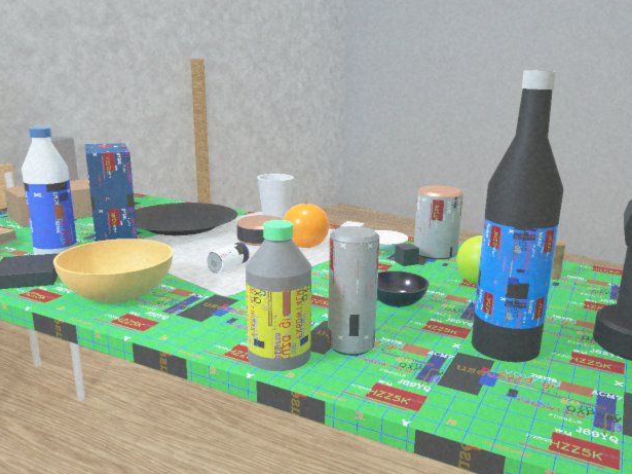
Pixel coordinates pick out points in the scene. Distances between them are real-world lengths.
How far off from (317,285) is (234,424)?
55.70 inches

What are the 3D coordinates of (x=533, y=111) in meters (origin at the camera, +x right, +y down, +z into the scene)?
(0.214, -0.123, 0.559)

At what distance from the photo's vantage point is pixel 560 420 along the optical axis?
510 millimetres

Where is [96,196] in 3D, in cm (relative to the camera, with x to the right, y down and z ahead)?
(-33.0, -6.0, 88.0)

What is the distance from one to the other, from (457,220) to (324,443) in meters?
1.286

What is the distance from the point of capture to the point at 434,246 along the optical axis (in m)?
0.928

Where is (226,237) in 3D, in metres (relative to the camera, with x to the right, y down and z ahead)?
(-0.161, 0.000, 1.043)

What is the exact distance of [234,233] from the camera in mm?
1062

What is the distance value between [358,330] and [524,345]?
180 millimetres

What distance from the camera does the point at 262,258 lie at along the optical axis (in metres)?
0.572

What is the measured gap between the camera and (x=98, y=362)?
2491 millimetres

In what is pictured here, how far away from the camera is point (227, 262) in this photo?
85.9 cm

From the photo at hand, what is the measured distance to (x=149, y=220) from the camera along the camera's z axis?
3.670 feet

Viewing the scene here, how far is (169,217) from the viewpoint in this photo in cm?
115.1

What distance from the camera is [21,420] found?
82.33 inches
